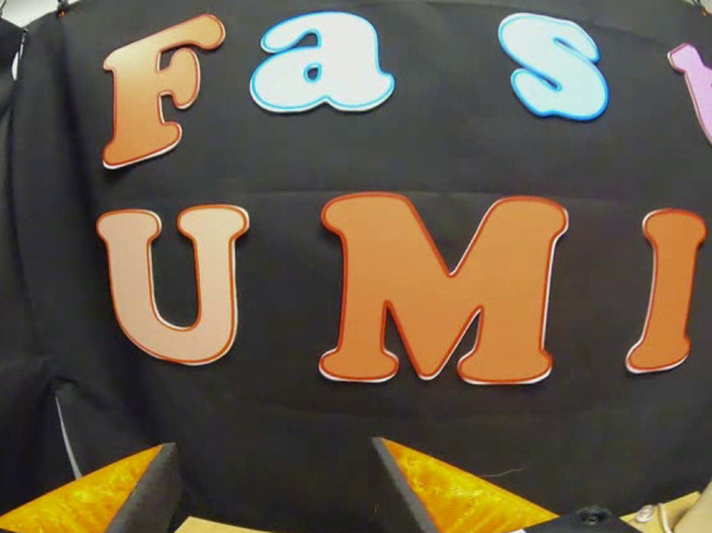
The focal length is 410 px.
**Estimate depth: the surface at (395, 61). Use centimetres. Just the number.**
57.8

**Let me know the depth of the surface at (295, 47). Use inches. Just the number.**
23.3

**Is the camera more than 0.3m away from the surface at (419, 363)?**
yep

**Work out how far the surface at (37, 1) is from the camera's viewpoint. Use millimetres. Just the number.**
605

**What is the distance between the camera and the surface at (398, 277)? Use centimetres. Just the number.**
58.4

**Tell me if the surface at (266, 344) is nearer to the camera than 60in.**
yep

